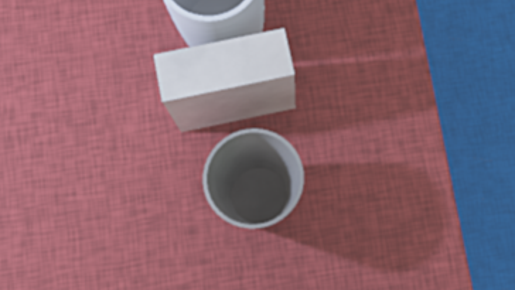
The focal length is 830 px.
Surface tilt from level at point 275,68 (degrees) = 0°
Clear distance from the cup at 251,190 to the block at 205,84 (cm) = 3.7 centimetres
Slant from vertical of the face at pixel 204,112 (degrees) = 0°
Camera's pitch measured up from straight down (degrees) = 13°
